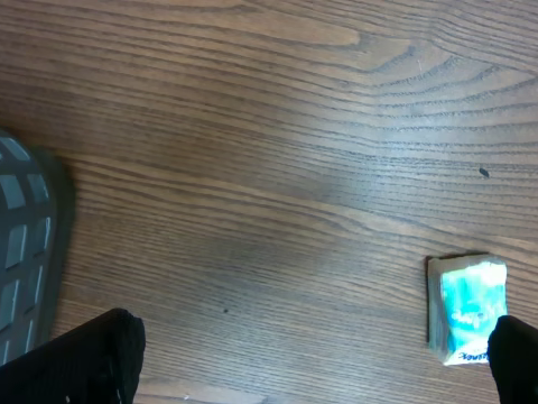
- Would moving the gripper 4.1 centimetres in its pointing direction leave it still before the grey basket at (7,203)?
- Yes
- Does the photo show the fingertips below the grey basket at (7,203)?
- Yes
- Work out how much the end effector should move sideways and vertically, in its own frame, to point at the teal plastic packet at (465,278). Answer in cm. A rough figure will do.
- Right by 10 centimetres, down by 8 centimetres
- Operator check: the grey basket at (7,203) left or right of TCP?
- Left
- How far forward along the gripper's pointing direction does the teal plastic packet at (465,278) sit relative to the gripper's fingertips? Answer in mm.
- 131 millimetres
